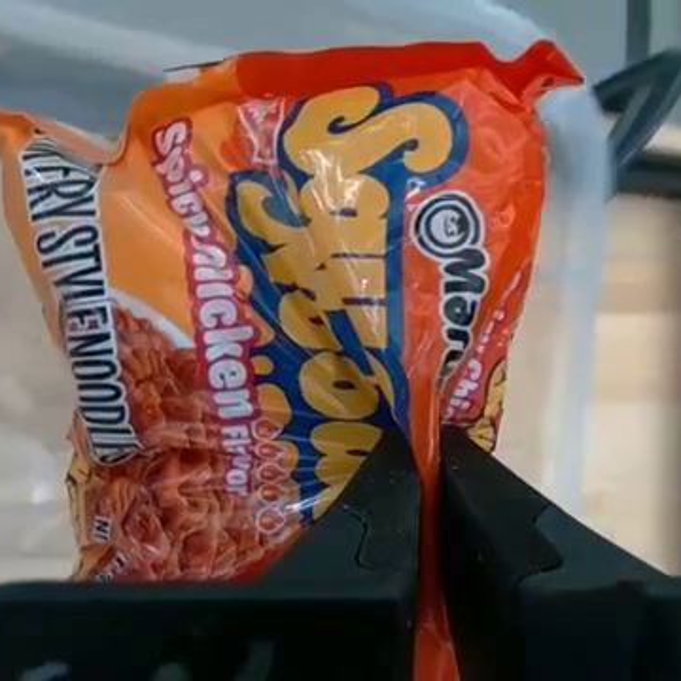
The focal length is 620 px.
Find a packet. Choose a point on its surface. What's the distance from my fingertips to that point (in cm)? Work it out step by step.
Where the fingertips would meet: at (429, 448), depth ≈ 10.9 cm
Packet: at (280, 252), depth ≈ 10.8 cm
Forward = object depth - fingertip depth = 10.8 - 10.9 = -0.1 cm
Right of the fingertips ≈ -2.6 cm
Down from the fingertips ≈ -3.4 cm
Distance = sqrt(forward^2 + right^2 + down^2) = sqrt((-0.1)^2 + (-2.6)^2 + (-3.4)^2) = 4.3 cm
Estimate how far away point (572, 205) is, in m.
0.318
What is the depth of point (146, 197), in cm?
11.3
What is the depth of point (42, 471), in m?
0.235
